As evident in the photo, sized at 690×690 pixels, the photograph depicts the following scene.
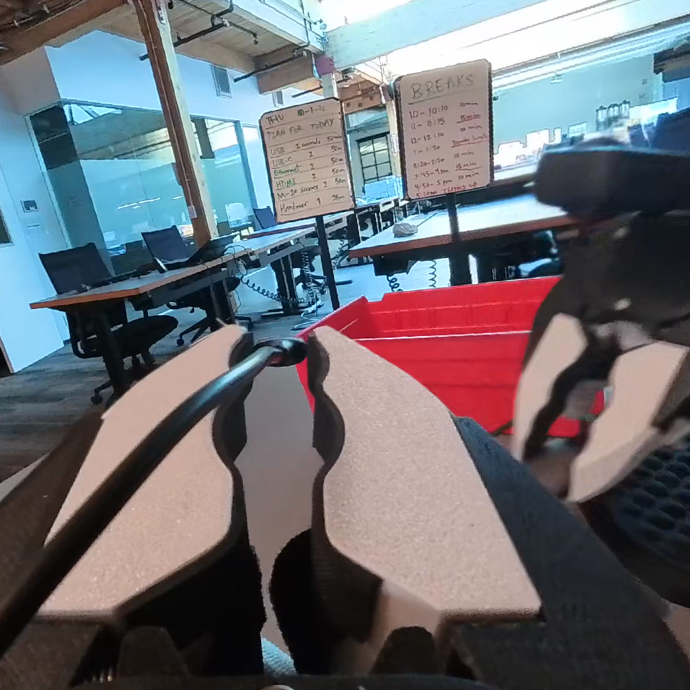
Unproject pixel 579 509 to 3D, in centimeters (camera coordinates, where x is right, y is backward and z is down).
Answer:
(15.6, -36.4, 11.6)

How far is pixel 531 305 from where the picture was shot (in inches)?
24.67

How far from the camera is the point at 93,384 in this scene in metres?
3.555

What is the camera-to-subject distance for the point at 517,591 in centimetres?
6.7

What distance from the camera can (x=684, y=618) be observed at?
0.275 metres

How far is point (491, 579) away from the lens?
0.222 ft

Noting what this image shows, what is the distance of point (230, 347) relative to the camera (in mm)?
113

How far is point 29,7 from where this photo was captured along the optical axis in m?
4.550

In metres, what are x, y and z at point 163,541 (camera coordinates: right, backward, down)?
(-0.026, -0.067, 0.028)

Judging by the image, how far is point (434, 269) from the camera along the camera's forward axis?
420.0 centimetres

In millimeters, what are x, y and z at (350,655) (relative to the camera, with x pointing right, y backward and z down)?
(1, -264, 168)

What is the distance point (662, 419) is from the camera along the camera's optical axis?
25.6cm
